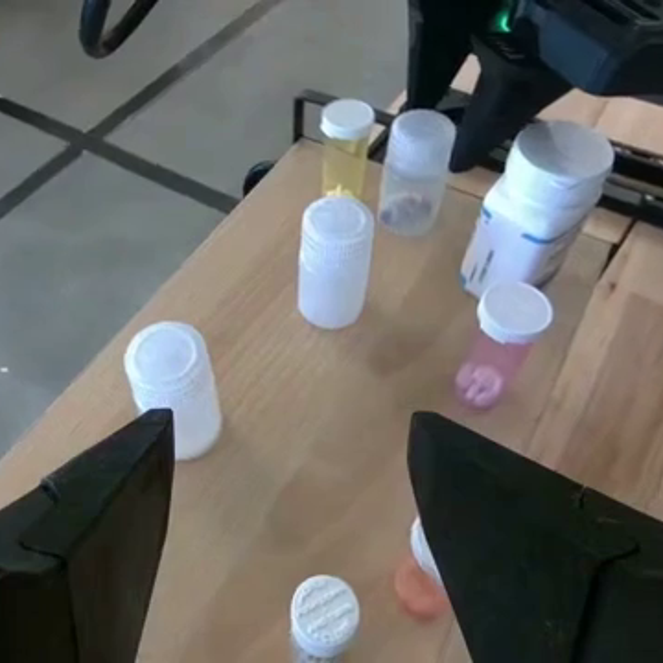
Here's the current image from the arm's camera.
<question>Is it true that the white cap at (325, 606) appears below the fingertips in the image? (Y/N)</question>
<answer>Y</answer>
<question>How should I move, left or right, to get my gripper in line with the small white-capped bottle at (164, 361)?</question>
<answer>Left</answer>
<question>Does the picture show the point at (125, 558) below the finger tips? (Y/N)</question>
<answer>Y</answer>
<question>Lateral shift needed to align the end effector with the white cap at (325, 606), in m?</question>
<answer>Right: 0.010 m</answer>
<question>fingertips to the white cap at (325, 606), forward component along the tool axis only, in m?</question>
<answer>0.028 m</answer>
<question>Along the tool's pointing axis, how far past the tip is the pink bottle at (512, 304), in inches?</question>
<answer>4.8 in</answer>
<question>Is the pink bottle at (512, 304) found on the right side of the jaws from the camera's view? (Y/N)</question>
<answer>Y</answer>
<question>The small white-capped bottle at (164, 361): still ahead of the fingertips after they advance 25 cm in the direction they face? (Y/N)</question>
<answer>N</answer>
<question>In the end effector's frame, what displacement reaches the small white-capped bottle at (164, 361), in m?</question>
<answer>Left: 0.042 m, down: 0.029 m and forward: 0.109 m</answer>
